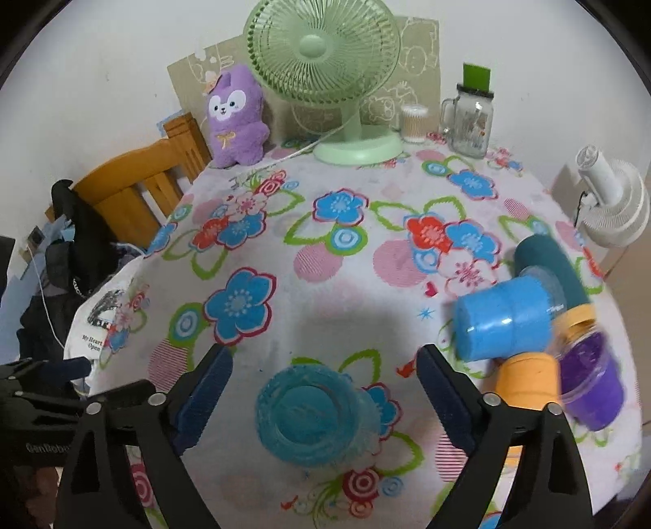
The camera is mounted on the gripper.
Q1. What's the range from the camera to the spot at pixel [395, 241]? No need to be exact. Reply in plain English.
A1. Close to 27 cm.

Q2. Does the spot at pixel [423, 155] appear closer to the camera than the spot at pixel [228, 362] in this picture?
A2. No.

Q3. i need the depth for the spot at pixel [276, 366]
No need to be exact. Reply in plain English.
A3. I'd say 20 cm.

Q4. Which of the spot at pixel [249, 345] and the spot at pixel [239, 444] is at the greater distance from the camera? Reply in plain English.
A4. Farther: the spot at pixel [249, 345]

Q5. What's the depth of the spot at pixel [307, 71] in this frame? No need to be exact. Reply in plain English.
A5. Close to 24 cm.

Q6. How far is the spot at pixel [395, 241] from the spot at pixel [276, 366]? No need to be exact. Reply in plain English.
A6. My estimate is 18 cm.

